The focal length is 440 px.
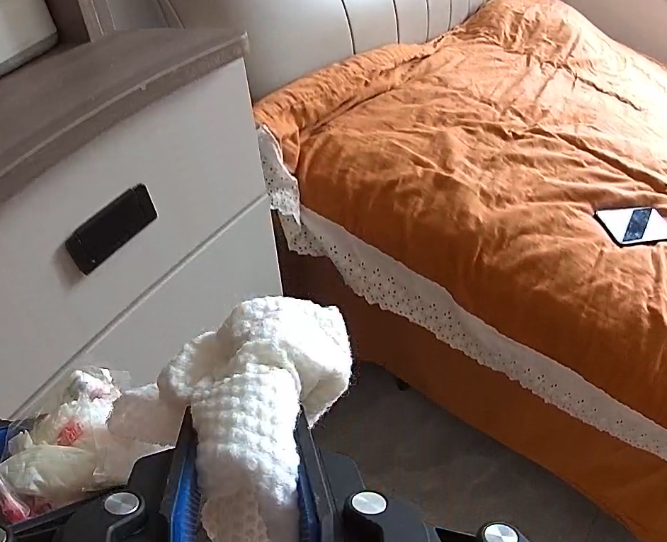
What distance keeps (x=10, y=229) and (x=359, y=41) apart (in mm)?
728

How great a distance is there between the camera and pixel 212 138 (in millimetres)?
337

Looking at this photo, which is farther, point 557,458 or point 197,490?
point 557,458

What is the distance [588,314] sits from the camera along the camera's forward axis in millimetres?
485

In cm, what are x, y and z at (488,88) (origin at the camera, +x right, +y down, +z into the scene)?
(34.5, -38.9, 83.7)

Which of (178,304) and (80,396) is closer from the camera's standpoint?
(80,396)

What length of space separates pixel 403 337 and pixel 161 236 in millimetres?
486

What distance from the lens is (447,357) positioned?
68.2 centimetres

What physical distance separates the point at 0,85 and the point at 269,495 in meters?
0.458

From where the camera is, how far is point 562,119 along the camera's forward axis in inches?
30.42

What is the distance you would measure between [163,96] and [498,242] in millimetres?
444

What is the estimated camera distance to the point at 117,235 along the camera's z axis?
28.9 centimetres

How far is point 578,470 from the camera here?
2.068 ft

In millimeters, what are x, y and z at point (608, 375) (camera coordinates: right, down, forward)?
(370, 120, 478)

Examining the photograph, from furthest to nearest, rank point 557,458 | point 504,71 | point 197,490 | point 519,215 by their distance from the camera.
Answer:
1. point 504,71
2. point 557,458
3. point 519,215
4. point 197,490

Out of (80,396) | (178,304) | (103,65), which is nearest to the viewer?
(80,396)

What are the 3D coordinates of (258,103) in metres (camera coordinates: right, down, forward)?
(-0.098, -0.244, 0.590)

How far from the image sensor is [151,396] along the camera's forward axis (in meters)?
0.122

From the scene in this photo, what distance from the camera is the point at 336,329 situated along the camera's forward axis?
0.432 feet

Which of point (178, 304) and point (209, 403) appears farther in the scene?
point (178, 304)

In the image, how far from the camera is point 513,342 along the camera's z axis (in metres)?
0.549

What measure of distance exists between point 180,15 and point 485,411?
2.656 feet

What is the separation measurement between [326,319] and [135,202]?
8.79 inches
